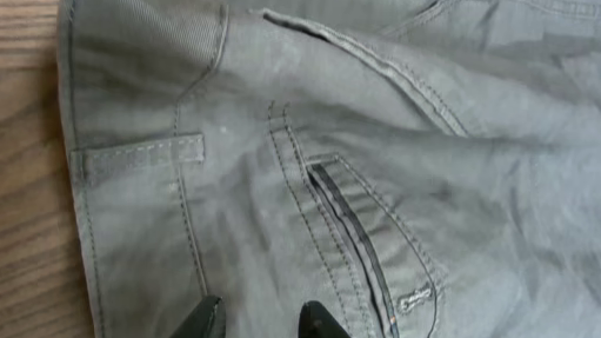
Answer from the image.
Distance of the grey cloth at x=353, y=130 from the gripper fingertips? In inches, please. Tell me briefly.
Close to 4.6in.
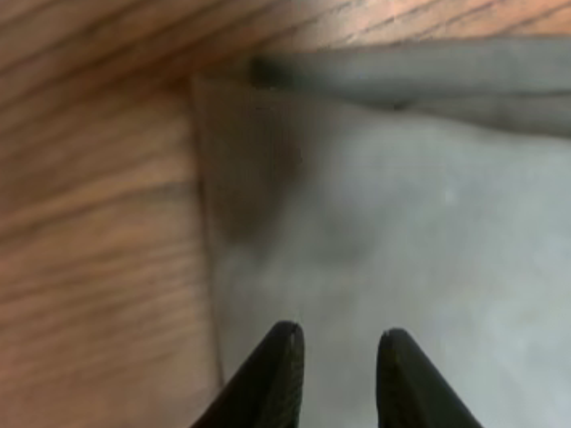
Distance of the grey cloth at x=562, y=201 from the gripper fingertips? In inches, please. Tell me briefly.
Close to 3.7in.
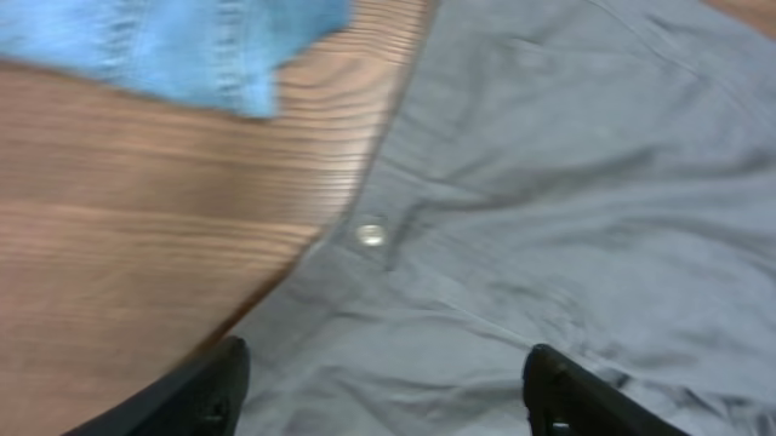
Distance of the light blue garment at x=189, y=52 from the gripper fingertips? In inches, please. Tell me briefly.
Close to 8.6in.
